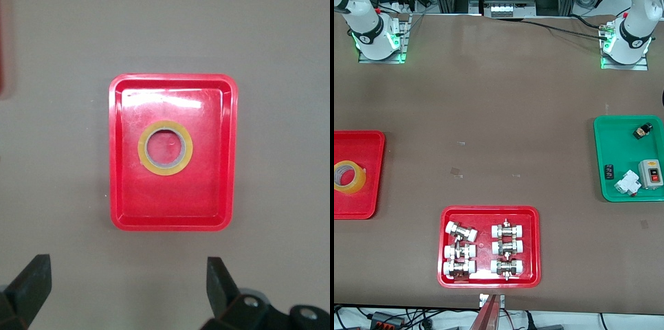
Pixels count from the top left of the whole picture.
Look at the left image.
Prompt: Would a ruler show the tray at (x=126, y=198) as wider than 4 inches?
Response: yep

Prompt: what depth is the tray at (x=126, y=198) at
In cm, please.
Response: 59.6 centimeters

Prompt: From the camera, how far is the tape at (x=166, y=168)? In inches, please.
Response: 22.6 inches

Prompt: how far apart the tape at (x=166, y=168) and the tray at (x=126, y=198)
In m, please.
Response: 0.113 meters

